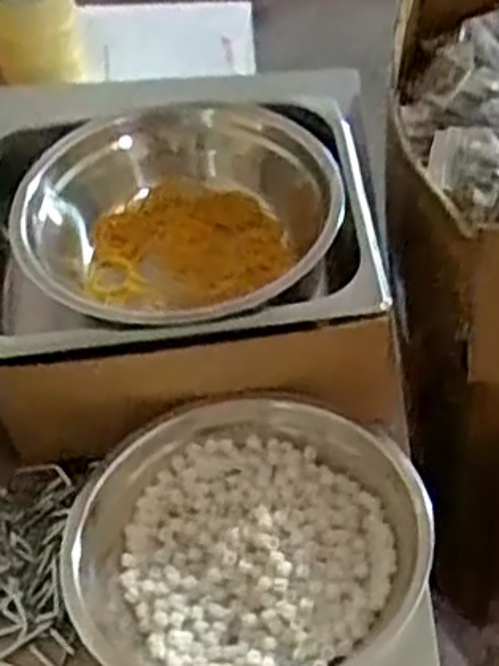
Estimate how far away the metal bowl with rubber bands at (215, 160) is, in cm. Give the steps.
Opposite edges: (7, 225), (345, 204)
True size ≈ 27.1 cm
Size in the image = sqrt((345 - 7)^2 + (225 - 204)^2) = 339 px
Focal length ≈ 970 px
Distance from the camera = focal length * true size / size in the image = 970 * 27.1 / 339 = 77.5 cm
